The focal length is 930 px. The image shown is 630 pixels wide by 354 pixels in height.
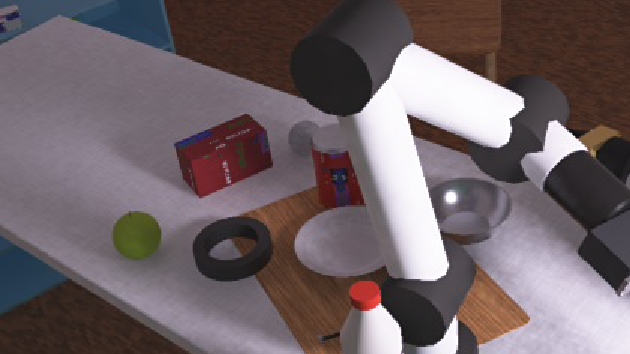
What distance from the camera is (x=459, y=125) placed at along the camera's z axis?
37.23 inches

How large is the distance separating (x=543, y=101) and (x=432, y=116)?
147 millimetres

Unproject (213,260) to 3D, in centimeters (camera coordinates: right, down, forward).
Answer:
(-13.8, 11.3, 125.7)

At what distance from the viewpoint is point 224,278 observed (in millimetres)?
1253

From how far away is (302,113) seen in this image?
1584 millimetres

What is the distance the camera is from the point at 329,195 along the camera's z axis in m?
1.331

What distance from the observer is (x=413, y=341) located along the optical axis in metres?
1.006

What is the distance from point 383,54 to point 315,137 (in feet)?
1.569

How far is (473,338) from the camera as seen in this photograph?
1.070 meters

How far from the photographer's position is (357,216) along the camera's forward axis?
4.302ft

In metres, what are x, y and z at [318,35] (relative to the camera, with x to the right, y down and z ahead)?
(0.003, -0.126, 0.825)

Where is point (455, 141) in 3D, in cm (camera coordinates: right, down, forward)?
(44.1, -11.1, 293.1)

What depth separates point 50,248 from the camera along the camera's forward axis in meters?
1.366

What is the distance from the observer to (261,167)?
1.453 meters
